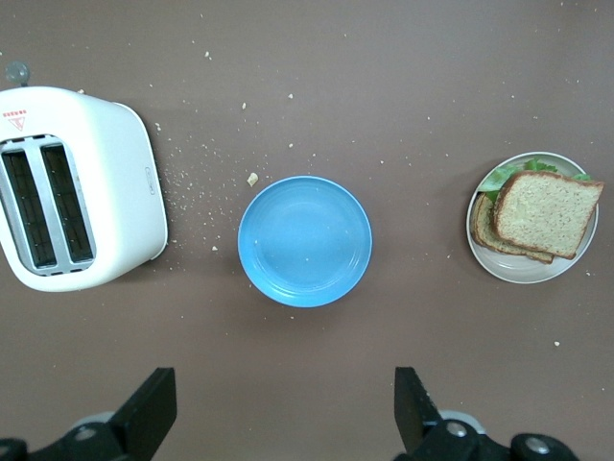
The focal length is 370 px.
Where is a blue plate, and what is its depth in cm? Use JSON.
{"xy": [304, 239], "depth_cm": 56.6}
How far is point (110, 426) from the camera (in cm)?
11.0
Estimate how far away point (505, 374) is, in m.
0.614
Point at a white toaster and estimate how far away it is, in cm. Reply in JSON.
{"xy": [72, 188], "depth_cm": 41.7}
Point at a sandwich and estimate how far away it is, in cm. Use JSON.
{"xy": [541, 212], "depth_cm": 50.5}
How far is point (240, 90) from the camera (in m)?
0.531
